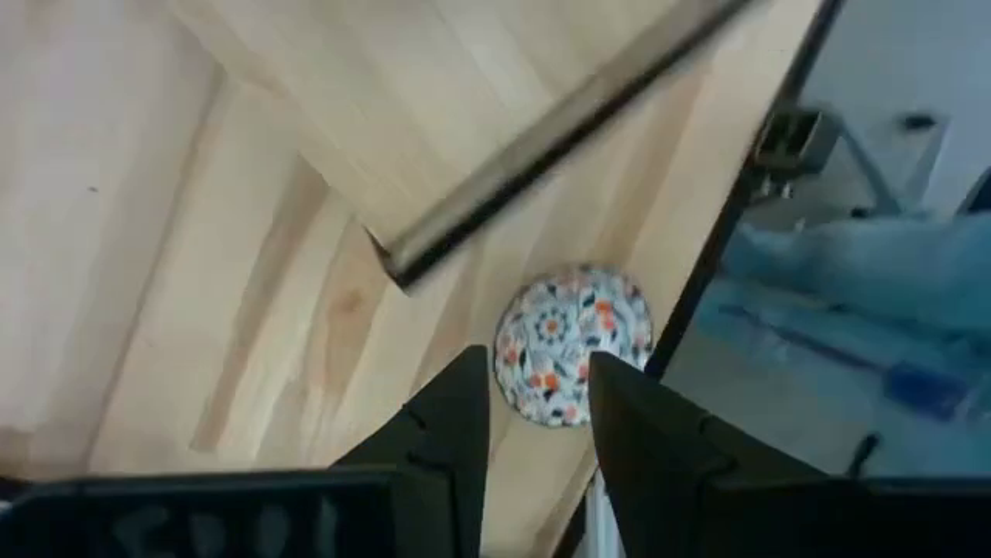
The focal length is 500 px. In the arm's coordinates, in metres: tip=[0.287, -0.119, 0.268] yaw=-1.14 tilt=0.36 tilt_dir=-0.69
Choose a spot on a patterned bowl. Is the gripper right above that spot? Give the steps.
Patterned bowl: pixel (576, 315)
Going straight down, the gripper lands at: (392, 239)
Error right in the image ~ 0.135 m
Error up in the image ~ -0.061 m
Image right, in the arm's axes = (cos(yaw), sin(yaw)) = (cos(-1.14), sin(-1.14)) = (0.418, -0.909)
Image up, in the arm's axes = (-sin(yaw), cos(yaw)) = (0.909, 0.418)
Move = error right * image right + error up * image up = 0.135 * (0.418, -0.909) + (-0.061) * (0.909, 0.418) = (0.001, -0.148) m
Goal = tip + move = (0.287, -0.119) + (0.001, -0.148) = (0.288, -0.267) m
Length of the move = sqrt(0.001**2 + (-0.148)**2) = 0.148 m
Lined up (within 0.02 m)? 0.148 >= 0.02, so no
